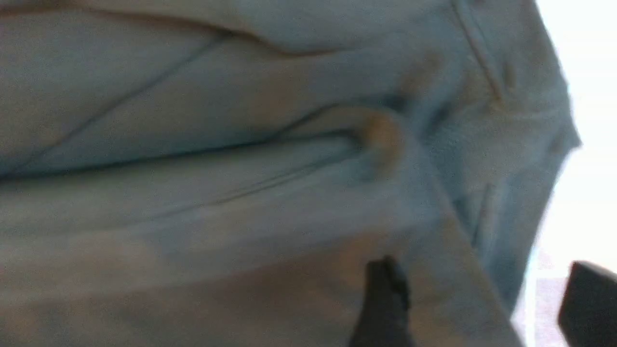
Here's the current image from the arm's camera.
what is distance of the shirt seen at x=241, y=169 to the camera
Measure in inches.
~7.0 in

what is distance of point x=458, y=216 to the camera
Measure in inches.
~7.7 in

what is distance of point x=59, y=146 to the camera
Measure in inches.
~6.6 in

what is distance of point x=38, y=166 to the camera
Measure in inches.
~6.7 in

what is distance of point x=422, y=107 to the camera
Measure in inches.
~7.2 in

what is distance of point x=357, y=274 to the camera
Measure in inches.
~7.6 in

